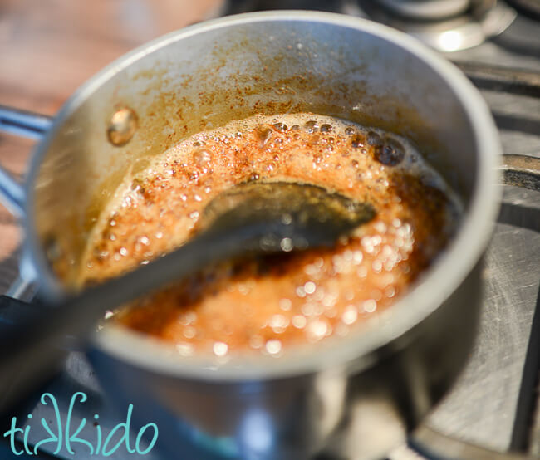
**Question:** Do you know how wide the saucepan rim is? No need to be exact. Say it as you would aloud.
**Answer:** sixteen centimetres

